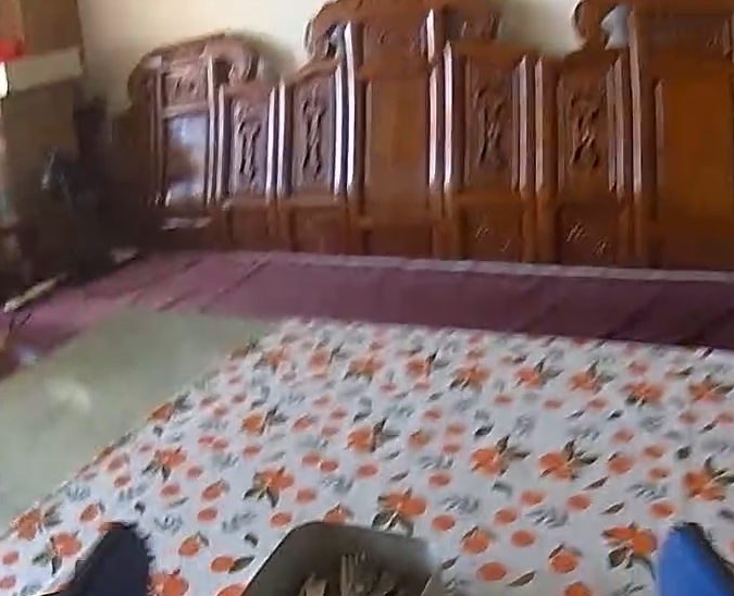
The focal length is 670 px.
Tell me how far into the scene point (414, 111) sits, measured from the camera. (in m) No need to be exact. 1.60 meters
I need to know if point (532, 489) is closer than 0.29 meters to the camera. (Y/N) N
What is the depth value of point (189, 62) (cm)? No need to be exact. 191 centimeters
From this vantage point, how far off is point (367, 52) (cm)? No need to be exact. 163 centimeters
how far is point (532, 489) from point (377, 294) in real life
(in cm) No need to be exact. 87 centimeters
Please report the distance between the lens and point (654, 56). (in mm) 1297 millimeters
